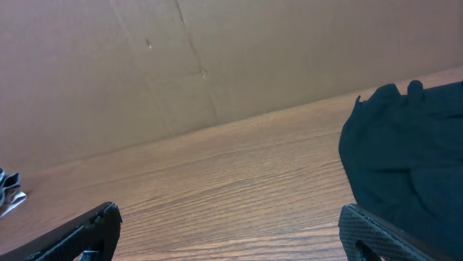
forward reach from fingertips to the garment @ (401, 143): 25.7 centimetres
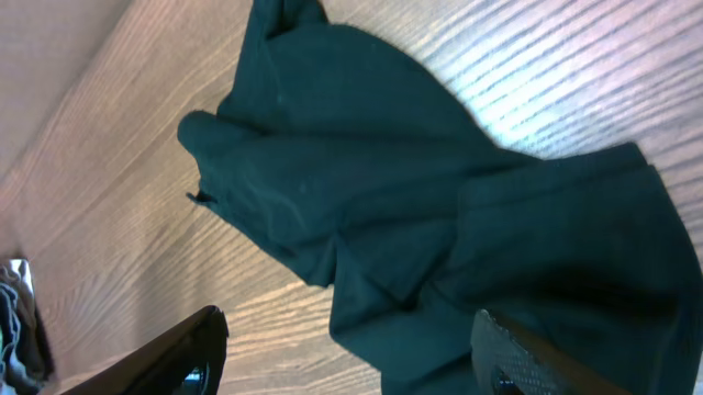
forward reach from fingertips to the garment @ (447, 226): 12.5 centimetres
